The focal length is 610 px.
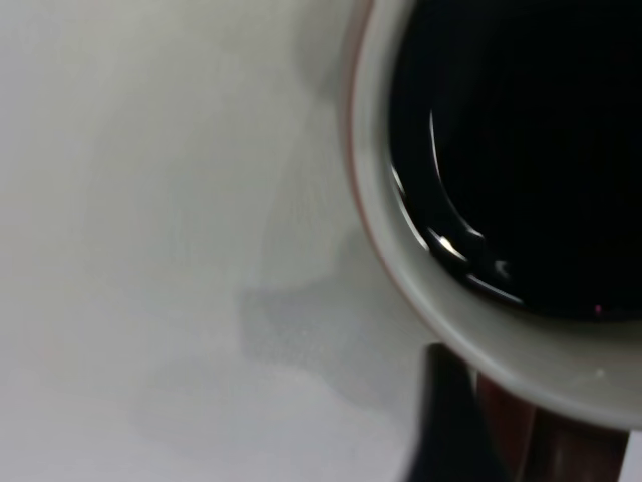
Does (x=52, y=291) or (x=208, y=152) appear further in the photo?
(x=52, y=291)

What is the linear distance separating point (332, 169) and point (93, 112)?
0.241ft

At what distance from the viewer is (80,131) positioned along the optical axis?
18.8cm

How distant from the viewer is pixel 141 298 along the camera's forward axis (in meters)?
0.201

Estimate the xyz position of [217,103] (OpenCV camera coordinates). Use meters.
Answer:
(-0.032, -0.042, 0.180)

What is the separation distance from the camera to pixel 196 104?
0.181 metres

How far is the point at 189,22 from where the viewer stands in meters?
0.174

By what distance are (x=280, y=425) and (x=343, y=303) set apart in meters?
0.050

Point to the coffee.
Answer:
[522, 151]

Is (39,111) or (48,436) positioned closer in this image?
(39,111)

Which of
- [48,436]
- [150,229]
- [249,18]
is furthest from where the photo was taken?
[48,436]

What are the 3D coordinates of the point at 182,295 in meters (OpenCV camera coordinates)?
(-0.047, 0.015, 0.199)

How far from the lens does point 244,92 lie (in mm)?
178

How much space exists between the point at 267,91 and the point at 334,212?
1.58 inches

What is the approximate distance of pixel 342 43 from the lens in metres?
0.171

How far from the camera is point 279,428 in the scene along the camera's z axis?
209mm

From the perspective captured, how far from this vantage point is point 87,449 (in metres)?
0.221
